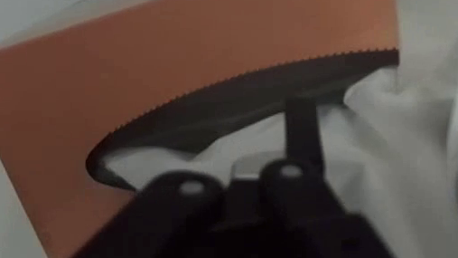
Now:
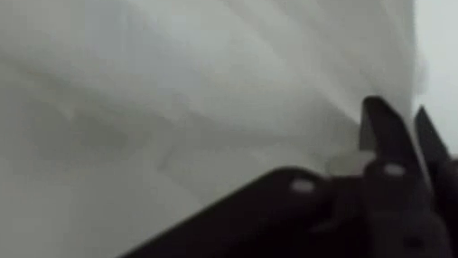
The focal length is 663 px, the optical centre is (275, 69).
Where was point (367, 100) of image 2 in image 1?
moved
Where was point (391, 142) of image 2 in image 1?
on the gripper
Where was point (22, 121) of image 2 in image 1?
out of view
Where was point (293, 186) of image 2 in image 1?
on the gripper
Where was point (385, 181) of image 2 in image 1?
on the gripper
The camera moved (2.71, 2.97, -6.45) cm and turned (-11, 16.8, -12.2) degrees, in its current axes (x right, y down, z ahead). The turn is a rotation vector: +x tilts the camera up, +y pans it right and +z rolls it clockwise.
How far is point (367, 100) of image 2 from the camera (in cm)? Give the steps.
In image 1: it moved, so can't triangulate
Depth by eye ≈ 16.5 cm
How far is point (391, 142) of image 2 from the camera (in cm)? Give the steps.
In image 1: it moves with the camera, so can't triangulate
Depth by eye ≈ 14.2 cm
